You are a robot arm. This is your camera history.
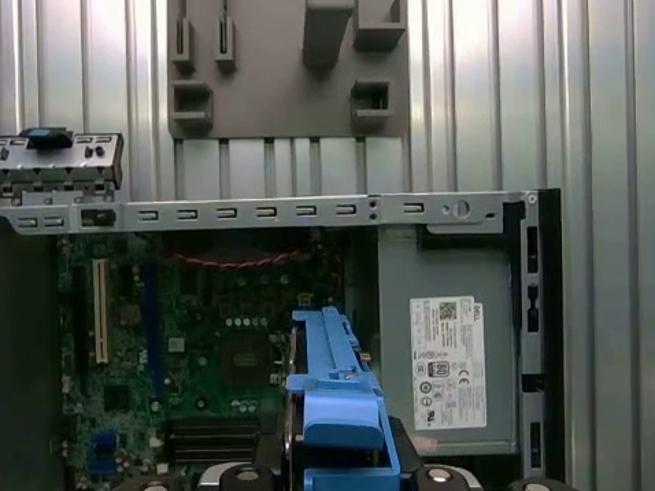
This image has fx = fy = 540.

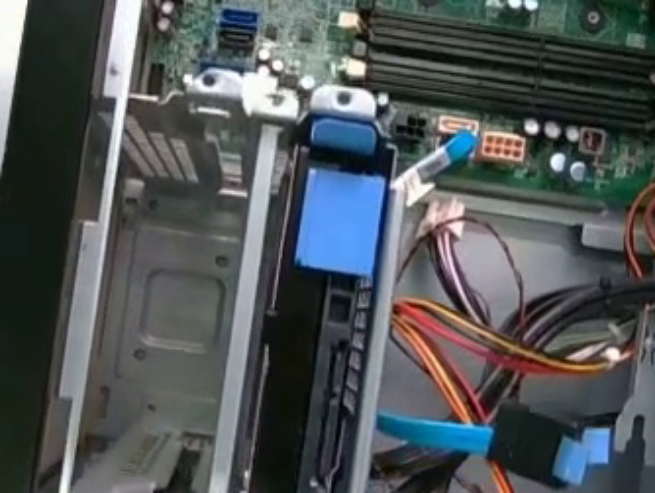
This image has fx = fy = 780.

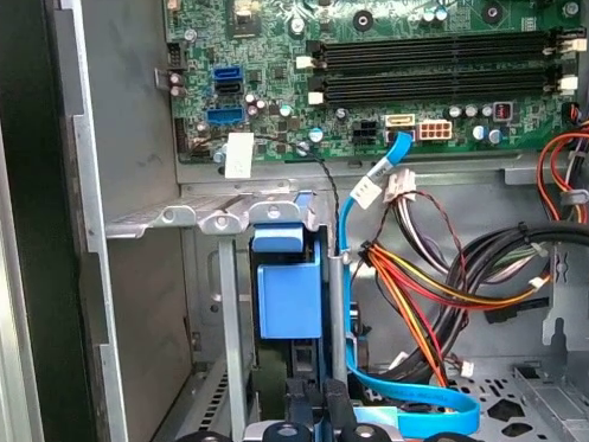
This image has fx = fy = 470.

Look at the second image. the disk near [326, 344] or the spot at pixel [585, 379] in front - The disk near [326, 344]
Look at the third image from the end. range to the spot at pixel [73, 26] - 45.6 centimeters
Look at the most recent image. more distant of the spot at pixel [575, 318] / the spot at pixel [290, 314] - The spot at pixel [575, 318]
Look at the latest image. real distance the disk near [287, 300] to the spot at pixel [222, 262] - 2.6 centimeters
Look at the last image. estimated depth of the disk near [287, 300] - 16.0 centimeters
